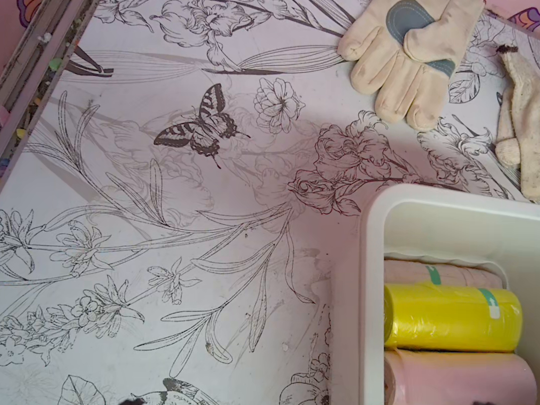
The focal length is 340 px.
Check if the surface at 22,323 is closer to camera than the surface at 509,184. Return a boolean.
true

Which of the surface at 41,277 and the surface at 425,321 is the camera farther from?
surface at 41,277

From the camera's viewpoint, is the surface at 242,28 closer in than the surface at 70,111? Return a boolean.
false

